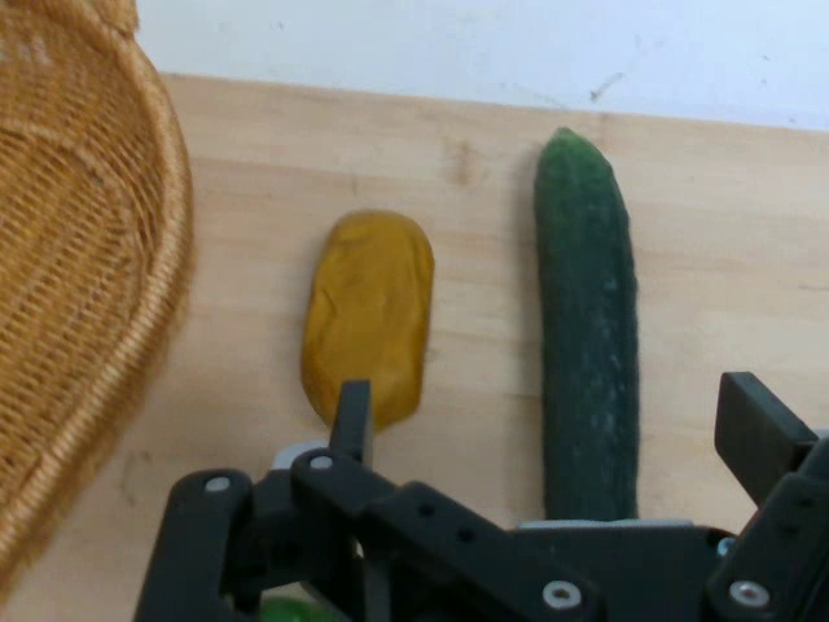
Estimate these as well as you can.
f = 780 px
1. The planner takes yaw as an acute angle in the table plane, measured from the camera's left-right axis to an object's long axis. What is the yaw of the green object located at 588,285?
About 89°
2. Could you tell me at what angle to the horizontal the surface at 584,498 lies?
About 9°
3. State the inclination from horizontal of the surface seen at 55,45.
About 68°
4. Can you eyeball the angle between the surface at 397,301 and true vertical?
About 82°
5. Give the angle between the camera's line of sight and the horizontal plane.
About 72°
